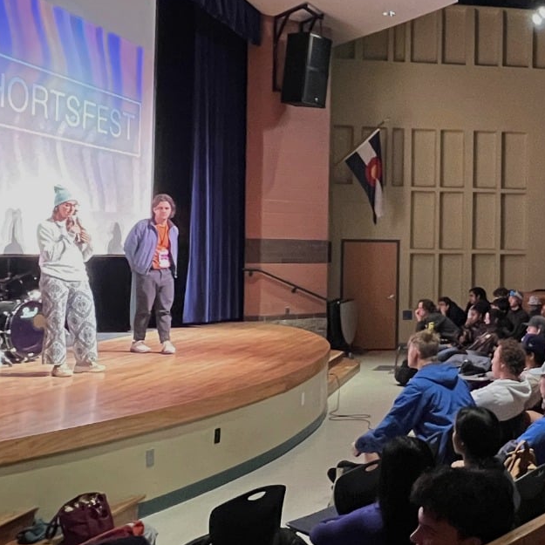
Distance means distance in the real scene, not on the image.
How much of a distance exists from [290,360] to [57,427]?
2829 millimetres

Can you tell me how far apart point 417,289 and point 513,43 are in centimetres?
408

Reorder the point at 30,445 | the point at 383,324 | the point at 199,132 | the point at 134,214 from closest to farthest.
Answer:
the point at 30,445 < the point at 134,214 < the point at 199,132 < the point at 383,324

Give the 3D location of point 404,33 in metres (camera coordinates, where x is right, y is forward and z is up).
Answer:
(1.98, 11.86, 3.57)

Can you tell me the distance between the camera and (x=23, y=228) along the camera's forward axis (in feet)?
19.1

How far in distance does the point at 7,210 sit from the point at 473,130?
8189mm

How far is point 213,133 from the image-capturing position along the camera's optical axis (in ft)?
31.0

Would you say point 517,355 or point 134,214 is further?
point 134,214

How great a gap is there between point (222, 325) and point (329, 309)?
1.92 metres

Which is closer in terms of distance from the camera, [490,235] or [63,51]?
[63,51]

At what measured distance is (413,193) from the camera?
11904mm

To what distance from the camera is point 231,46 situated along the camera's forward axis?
980 centimetres

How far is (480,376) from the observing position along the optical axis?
6287 millimetres

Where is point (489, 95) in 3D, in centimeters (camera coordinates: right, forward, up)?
(331, 1197, 270)

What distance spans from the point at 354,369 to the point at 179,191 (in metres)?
2.91

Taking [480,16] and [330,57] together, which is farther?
[480,16]

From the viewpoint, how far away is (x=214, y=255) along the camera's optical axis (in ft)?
31.2

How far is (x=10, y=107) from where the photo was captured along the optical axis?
5600mm

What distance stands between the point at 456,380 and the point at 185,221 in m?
5.84

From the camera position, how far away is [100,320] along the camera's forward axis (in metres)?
7.86

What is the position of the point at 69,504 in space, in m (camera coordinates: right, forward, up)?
(-0.76, 3.00, -0.87)

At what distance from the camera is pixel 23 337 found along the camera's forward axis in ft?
19.0

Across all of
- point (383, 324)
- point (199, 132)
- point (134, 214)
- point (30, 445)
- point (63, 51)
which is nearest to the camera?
point (30, 445)
